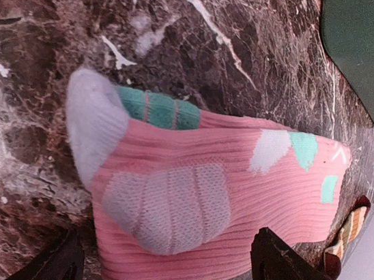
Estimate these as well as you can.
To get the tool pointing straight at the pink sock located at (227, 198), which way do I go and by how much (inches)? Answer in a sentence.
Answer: You'd go 1.1 in to the right and 0.7 in up.
